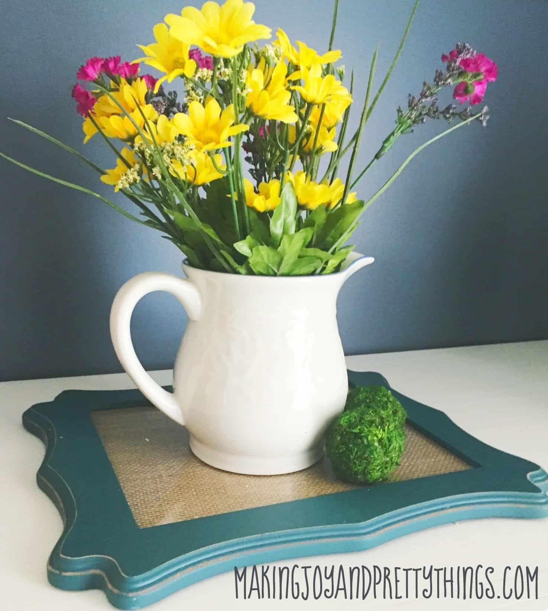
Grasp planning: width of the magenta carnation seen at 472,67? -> About 3.7 centimetres.
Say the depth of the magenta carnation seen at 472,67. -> About 76.8 centimetres.
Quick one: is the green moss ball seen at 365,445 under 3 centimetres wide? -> No.
